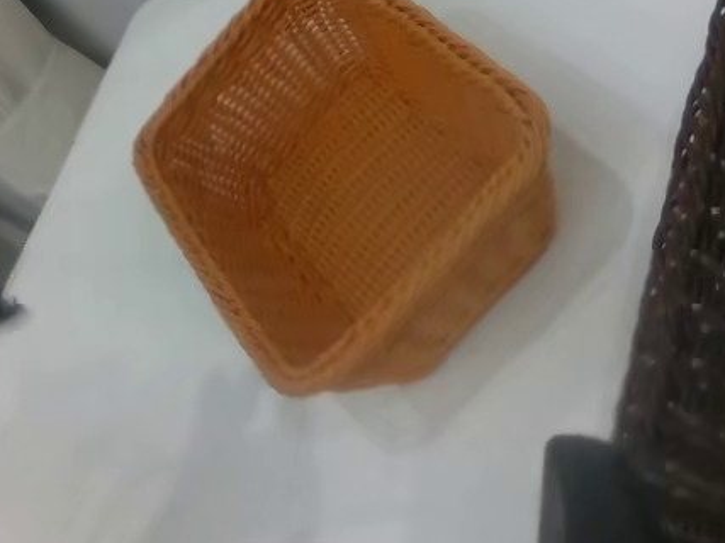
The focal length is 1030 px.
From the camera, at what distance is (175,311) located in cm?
75.4

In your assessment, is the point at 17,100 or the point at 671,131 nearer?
the point at 671,131

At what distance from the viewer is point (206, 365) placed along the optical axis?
70.4cm

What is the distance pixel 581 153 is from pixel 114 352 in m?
0.401

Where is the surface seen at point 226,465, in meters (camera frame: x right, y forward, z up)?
(-0.085, 0.651, -0.122)

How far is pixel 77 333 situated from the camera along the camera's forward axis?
0.833m

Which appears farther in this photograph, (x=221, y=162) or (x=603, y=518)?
(x=221, y=162)

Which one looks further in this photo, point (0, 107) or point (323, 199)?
point (0, 107)

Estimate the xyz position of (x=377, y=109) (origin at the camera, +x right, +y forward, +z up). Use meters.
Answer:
(0.010, 0.691, 0.109)

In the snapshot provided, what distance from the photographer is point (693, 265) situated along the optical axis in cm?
40.3

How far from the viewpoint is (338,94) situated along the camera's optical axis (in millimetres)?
725

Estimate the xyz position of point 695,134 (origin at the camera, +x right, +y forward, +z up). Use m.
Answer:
(0.131, 0.412, 0.054)

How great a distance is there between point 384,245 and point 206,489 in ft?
0.627

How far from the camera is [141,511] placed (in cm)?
68.9

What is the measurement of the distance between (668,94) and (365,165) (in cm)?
20.9

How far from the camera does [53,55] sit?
129.0cm

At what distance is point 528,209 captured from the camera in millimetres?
500

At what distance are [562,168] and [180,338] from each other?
311mm

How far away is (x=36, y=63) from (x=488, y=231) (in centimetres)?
94.2

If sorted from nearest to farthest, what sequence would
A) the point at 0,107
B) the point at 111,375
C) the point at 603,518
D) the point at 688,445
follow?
1. the point at 603,518
2. the point at 688,445
3. the point at 111,375
4. the point at 0,107

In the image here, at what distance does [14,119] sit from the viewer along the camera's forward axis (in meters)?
1.273

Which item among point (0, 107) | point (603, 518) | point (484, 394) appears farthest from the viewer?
point (0, 107)

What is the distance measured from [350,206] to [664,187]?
8.63 inches
